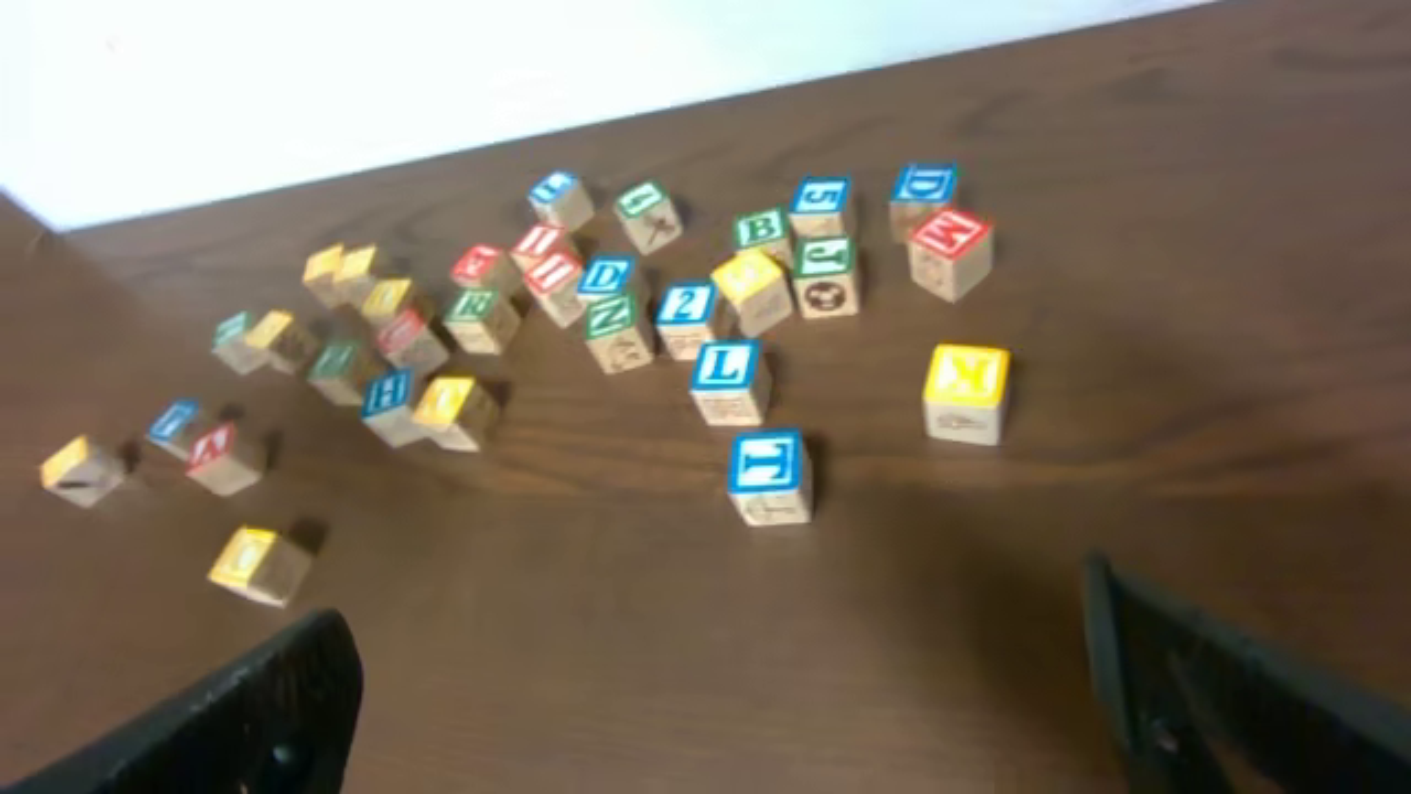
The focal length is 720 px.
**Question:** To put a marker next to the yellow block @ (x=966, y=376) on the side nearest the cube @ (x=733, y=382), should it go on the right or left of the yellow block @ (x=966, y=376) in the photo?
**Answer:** left

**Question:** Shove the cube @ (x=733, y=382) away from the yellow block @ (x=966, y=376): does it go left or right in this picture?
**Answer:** left

